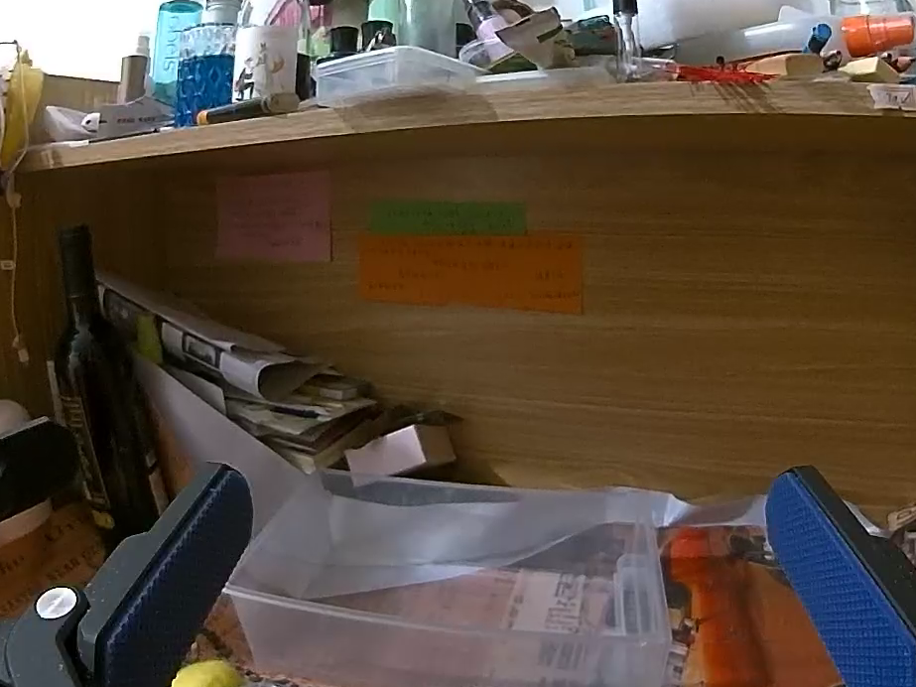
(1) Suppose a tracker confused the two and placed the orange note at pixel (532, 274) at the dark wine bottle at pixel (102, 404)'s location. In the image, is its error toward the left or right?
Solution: left
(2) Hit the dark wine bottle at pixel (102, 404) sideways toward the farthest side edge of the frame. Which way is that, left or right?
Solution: right
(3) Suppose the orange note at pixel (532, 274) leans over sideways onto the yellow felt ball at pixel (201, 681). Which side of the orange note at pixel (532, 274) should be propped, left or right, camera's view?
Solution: left
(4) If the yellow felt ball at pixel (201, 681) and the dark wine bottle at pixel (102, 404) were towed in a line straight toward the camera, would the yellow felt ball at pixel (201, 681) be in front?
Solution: yes
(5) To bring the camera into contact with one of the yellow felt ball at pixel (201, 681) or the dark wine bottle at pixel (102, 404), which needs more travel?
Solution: the dark wine bottle
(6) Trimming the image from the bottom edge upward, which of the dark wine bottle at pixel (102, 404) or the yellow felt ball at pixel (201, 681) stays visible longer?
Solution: the dark wine bottle
